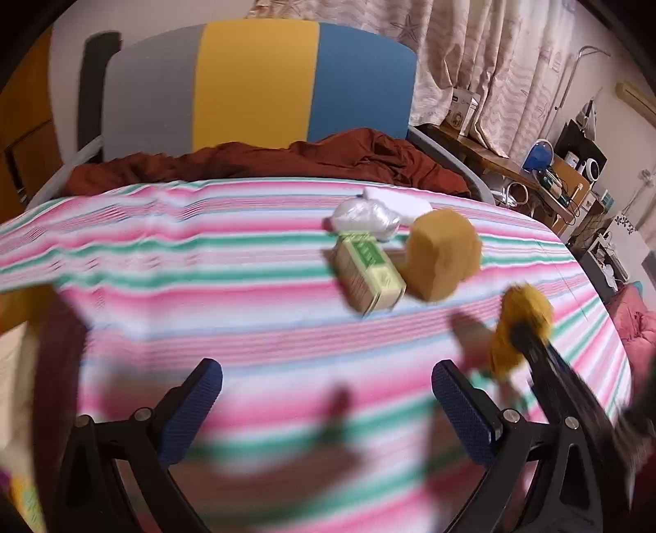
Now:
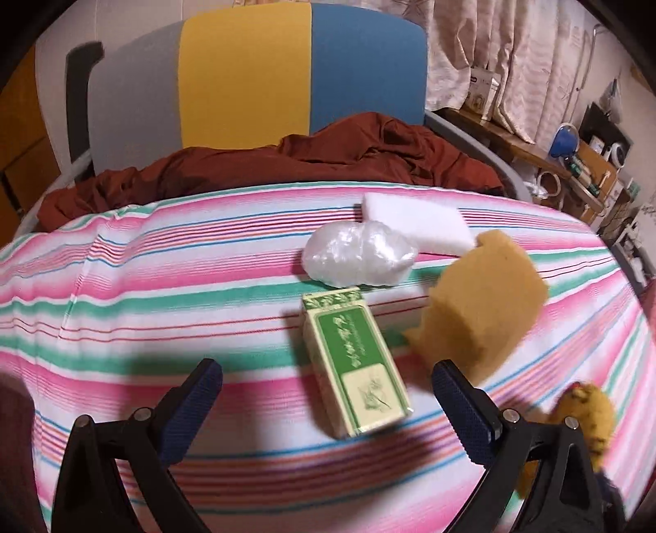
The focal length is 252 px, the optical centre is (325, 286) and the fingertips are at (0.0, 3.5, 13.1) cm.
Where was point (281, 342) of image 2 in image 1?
[322, 264]
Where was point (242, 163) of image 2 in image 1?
[275, 159]
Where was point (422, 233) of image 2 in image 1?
[403, 212]
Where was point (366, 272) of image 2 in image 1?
[371, 229]
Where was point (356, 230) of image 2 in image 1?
[366, 203]
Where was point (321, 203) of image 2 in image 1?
[335, 191]
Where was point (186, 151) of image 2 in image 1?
[230, 145]
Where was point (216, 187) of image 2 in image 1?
[255, 174]
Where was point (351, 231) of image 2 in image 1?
[363, 203]
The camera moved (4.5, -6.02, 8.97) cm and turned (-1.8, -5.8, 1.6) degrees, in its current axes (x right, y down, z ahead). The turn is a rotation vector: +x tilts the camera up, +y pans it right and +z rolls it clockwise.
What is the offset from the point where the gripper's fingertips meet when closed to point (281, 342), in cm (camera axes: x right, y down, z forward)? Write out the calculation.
In image 1: (322, 264)
Lens distortion: small
With the camera's turn undone = (322, 264) rotated by (1.8, 5.8, -1.6) degrees = (347, 256)
Shift in y = 256 − 342 = -86 px
Pixels from centre = 256 − 286 = -30 px
Depth = (focal length × move down − pixels from centre × move ahead) ÷ shift = (252 × (-6.02) − (-30) × 8.97) ÷ (-86) = (-1517.04 − (-269.1)) ÷ (-86) = -1247.94 ÷ (-86) = 14.5 cm
Right of the camera = (x − centre x) × depth ÷ focal length = (281 − 325) × 14.5 ÷ 252 = -2.5 cm
Down from the camera = (y − centre y) × depth ÷ focal length = (342 − 286) × 14.5 ÷ 252 = 3.2 cm
From the fingertips = (right, down, depth) − fingertips = (-2.5, 3.2, 14.5) − (0.0, 3.5, 13.1) = (-2.5, -0.3, 1.4) cm
Between the fingers? maybe
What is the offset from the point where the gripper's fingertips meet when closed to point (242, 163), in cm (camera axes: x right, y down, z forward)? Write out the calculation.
In image 1: (275, 159)
Lens distortion: noticeable, but triangulation still works here
With the camera's turn undone = (275, 159) rotated by (1.8, 5.8, -1.6) degrees = (297, 152)
Shift in x = 297 − 242 = 55 px
Pixels from centre = 297 − 325 = -28 px
Depth = (focal length × move right − pixels from centre × move ahead) ÷ shift = (252 × 4.5 − (-28) × 8.97) ÷ 55 = (1134 − (-251.16)) ÷ 55 = 1385.16 ÷ 55 = 25.2 cm
Right of the camera ≈ -9.4 cm
Down from the camera ≈ -14.1 cm
From the fingertips = (right, down, depth) − fingertips = (-9.4, -14.1, 25.2) − (0.0, 3.5, 13.1) = (-9.4, -17.6, 12.1) cm
Between the fingers? no
